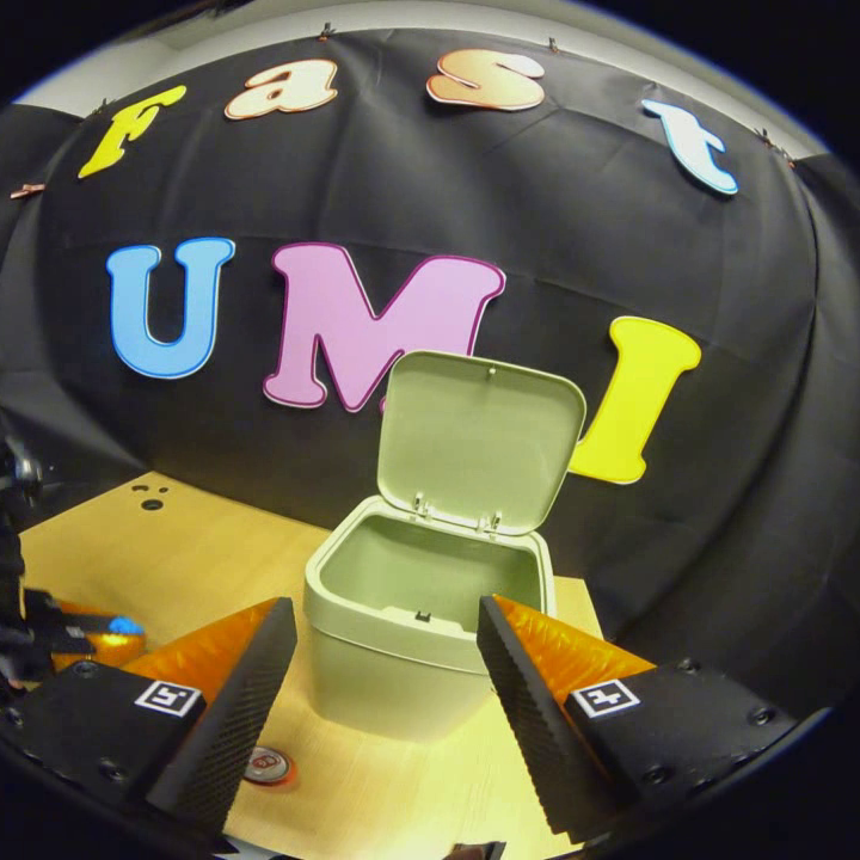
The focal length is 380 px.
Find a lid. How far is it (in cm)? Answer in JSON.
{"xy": [479, 416], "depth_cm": 36.1}
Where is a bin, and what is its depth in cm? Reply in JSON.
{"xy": [437, 545], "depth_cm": 43.5}
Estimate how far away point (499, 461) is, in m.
0.371
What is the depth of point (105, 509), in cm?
69.3
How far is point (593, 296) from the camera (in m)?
0.454
